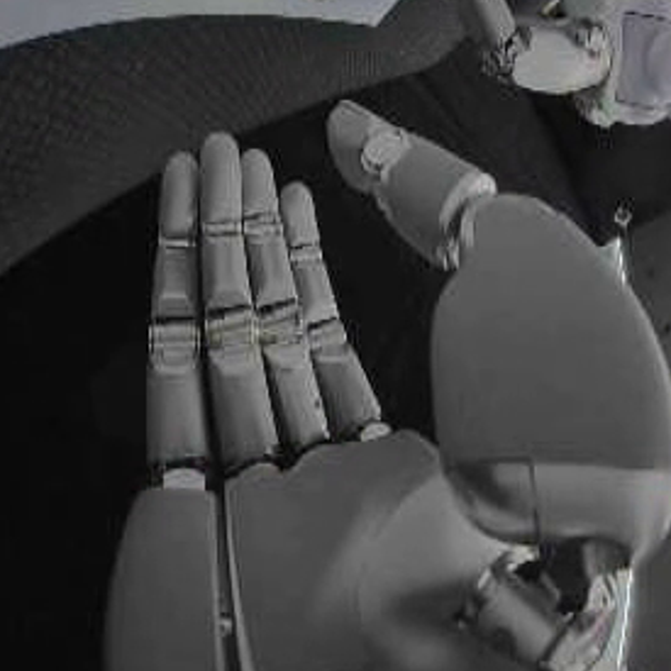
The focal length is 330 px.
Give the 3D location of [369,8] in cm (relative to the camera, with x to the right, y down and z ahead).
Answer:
(2.4, -23.8, 23.5)

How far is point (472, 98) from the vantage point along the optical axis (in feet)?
4.622

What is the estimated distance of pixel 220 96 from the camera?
8.58 inches

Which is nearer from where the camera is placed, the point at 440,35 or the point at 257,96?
the point at 257,96

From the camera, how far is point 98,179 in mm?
187

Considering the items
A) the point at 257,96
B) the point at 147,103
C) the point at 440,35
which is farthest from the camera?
the point at 440,35

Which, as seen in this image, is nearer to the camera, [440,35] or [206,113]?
[206,113]

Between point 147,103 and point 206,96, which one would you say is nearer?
point 147,103

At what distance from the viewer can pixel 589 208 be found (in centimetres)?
220.2

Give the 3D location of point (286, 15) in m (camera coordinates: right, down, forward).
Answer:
(-0.041, -0.172, 0.179)

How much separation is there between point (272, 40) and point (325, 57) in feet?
0.332

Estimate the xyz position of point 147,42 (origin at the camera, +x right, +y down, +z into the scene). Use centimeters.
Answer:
(-10.4, -11.2, 12.7)

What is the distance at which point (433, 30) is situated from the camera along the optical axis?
402mm

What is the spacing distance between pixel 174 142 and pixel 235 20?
99 mm

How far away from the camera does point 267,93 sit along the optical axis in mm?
265

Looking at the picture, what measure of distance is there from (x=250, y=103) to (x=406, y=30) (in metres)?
0.247

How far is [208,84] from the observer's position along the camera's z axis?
7.67 inches

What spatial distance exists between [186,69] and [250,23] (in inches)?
1.87

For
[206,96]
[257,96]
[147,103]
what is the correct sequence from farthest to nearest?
[257,96], [206,96], [147,103]

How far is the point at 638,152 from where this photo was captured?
1.580m

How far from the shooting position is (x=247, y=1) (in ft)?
0.470

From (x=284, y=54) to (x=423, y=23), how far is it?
0.876 ft

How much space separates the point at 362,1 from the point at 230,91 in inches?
5.12
